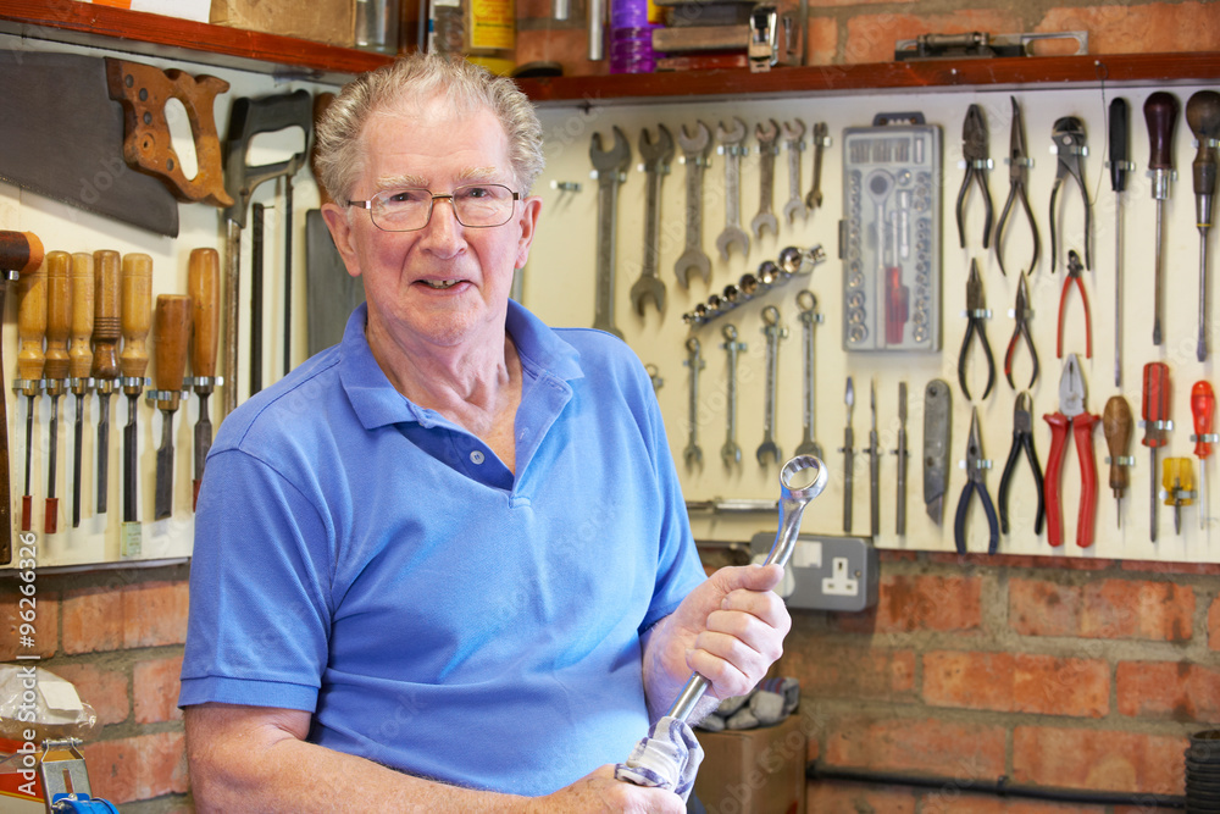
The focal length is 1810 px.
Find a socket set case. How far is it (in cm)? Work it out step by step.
Pixel: (891, 236)
Endpoints: (891, 348), (893, 116)
Apparent size = sqrt((893 - 891)^2 + (348 - 116)^2) = 232 px
Actual size: about 26.6 cm
Distance = focal length * actual size / apparent size = 1810 * 26.6 / 232 = 207.5 cm
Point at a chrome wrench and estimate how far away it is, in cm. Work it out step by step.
Pixel: (606, 222)
Endpoints: (604, 330), (616, 127)
Apparent size = sqrt((616 - 604)^2 + (330 - 127)^2) = 203 px
Actual size: about 24.3 cm
Distance = focal length * actual size / apparent size = 1810 * 24.3 / 203 = 216.7 cm
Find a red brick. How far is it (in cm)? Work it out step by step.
Pixel: (1016, 682)
Endpoints: (924, 675), (1109, 690)
Apparent size = sqrt((1109 - 924)^2 + (690 - 675)^2) = 186 px
Actual size: about 21.5 cm
Distance = focal length * actual size / apparent size = 1810 * 21.5 / 186 = 209.2 cm
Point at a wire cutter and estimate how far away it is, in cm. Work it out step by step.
Pixel: (1059, 452)
Endpoints: (1071, 354), (1076, 542)
Apparent size = sqrt((1076 - 1071)^2 + (542 - 354)^2) = 188 px
Actual size: about 21.1 cm
Distance = focal length * actual size / apparent size = 1810 * 21.1 / 188 = 203.1 cm
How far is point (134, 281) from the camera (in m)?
1.889
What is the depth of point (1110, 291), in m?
2.029
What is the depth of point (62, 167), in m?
1.847
